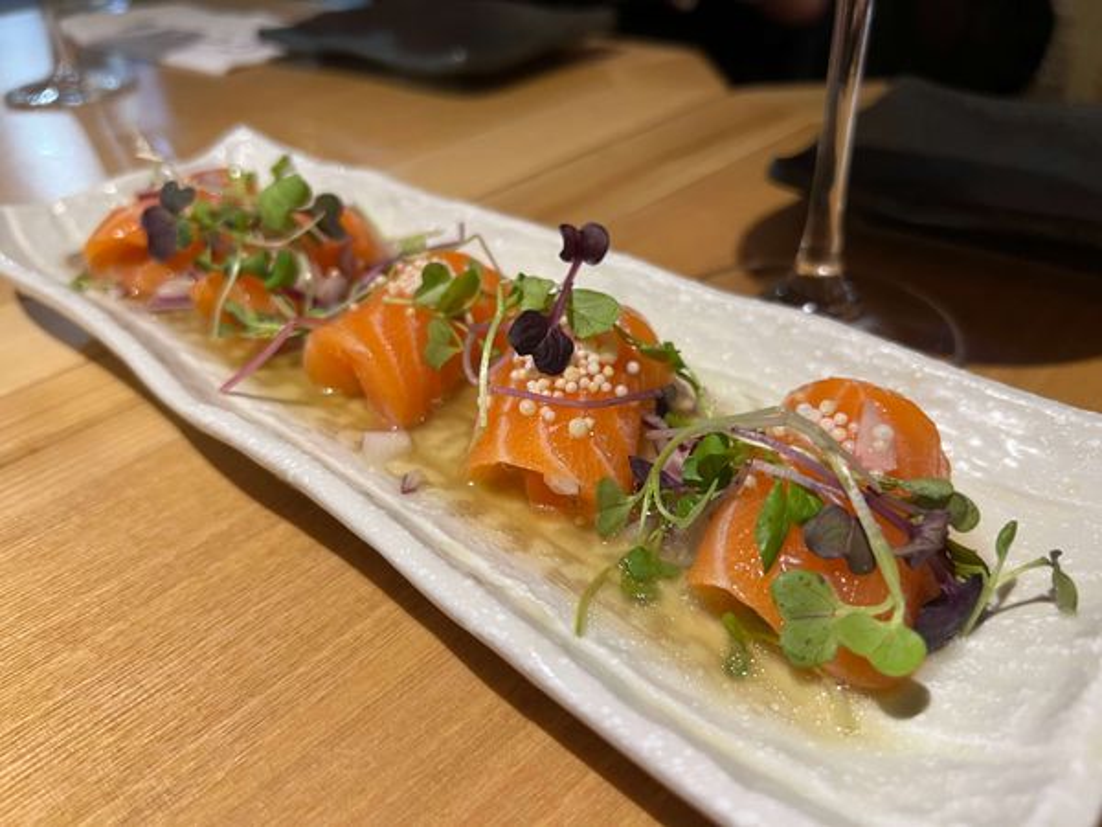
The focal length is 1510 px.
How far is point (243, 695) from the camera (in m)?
0.247
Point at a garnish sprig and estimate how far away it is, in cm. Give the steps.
Location: (579, 305)
Edges: (540, 372), (601, 226)
Span in the image = √((601 - 540)² + (372 - 226)²) = 158 px
True span ≈ 3.0 cm
Distance = focal length × true span / span in the image = 1510 × 3.0 / 158 = 28.7 cm
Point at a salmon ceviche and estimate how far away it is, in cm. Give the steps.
Location: (595, 423)
Edges: (133, 203), (1073, 607)
Span in the image = √((1073 - 133)² + (607 - 203)²) = 1023 px
True span ≈ 19.1 cm
Distance = focal length × true span / span in the image = 1510 × 19.1 / 1023 = 28.2 cm
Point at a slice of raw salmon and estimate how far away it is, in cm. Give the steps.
Location: (878, 449)
Edges: (764, 618), (900, 397)
Span in the image = √((900 - 764)² + (618 - 397)²) = 259 px
True span ≈ 4.4 cm
Distance = focal length × true span / span in the image = 1510 × 4.4 / 259 = 25.7 cm
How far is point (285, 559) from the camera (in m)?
0.277
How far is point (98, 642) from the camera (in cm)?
25.8
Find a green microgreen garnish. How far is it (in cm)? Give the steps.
Location: (842, 627)
Edges: (774, 600), (924, 658)
Span in the image = √((924 - 774)² + (658 - 600)²) = 161 px
True span ≈ 2.5 cm
Distance = focal length × true span / span in the image = 1510 × 2.5 / 161 = 23.4 cm
